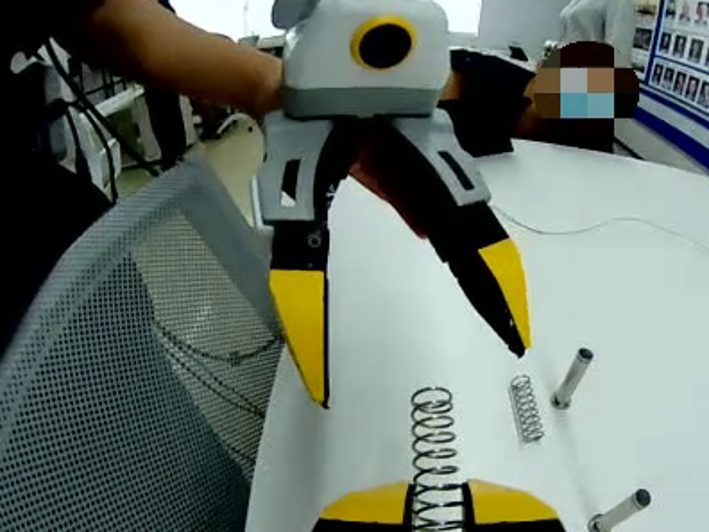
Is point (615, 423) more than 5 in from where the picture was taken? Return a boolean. True
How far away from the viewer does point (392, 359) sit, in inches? 11.6 in.
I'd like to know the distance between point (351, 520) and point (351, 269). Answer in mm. 323 mm.
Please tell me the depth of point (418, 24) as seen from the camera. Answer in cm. 13.5 cm.
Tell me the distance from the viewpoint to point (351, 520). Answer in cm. 7.5 cm.
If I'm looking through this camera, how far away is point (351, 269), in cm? 39.4 cm.
